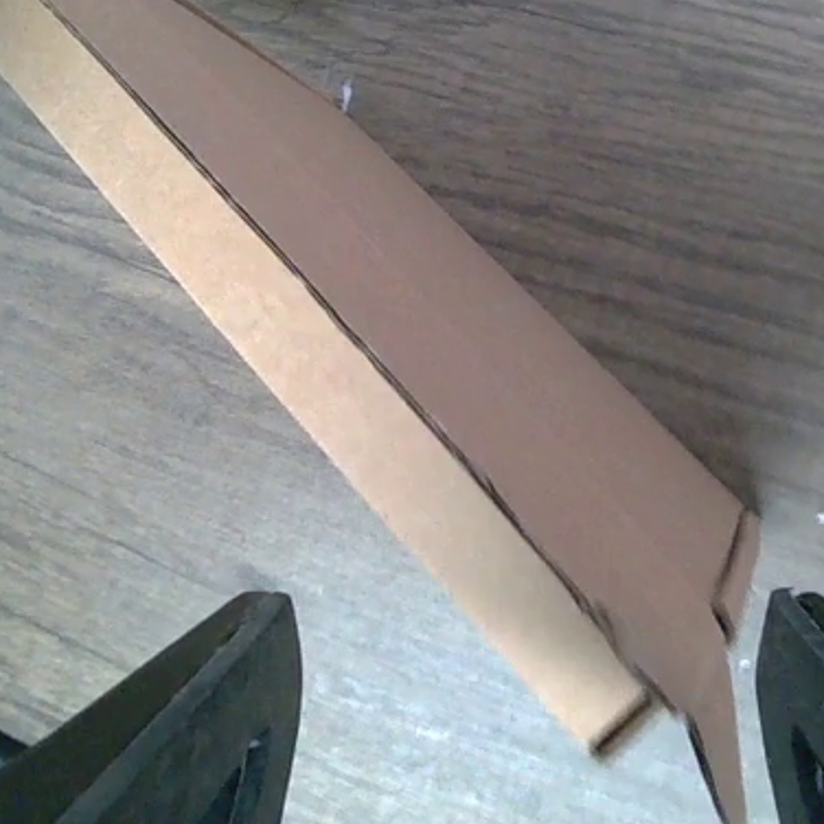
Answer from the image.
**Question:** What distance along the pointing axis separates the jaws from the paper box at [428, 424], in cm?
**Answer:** Roughly 4.3 centimeters

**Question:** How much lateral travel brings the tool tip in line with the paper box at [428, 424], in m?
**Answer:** Left 0.016 meters

